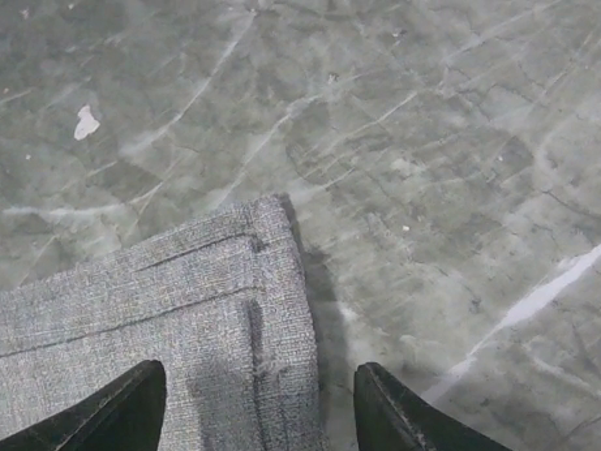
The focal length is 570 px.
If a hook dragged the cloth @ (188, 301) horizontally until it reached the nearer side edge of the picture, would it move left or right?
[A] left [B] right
A
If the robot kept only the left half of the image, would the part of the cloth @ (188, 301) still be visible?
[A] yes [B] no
A
